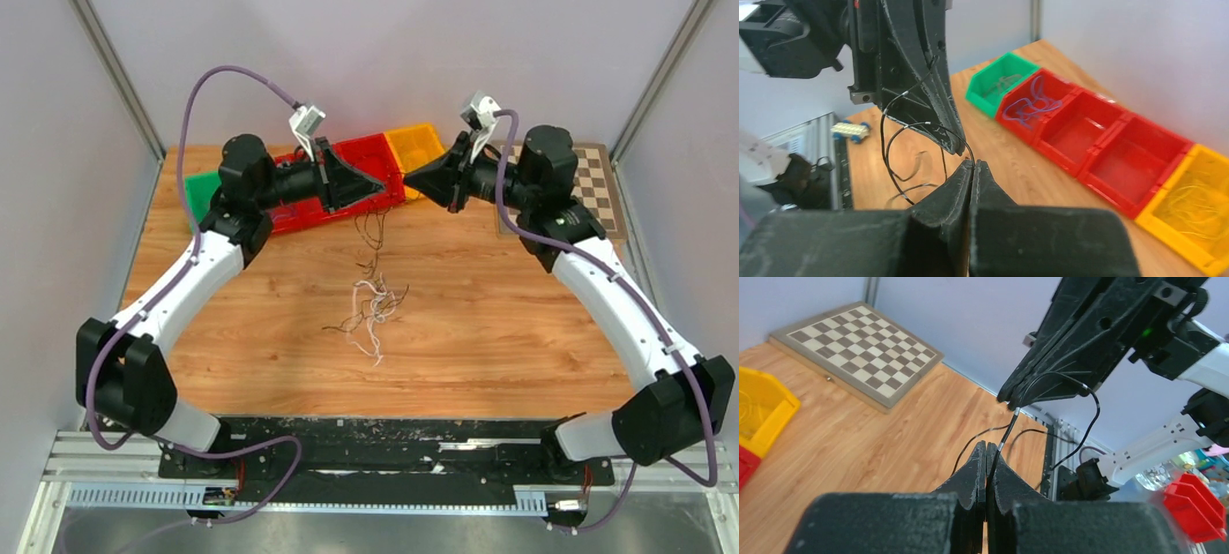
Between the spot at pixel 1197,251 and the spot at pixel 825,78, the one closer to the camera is the spot at pixel 1197,251.
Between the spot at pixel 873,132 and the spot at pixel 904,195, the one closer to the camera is the spot at pixel 904,195.
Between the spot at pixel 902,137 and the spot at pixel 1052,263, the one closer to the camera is the spot at pixel 1052,263.
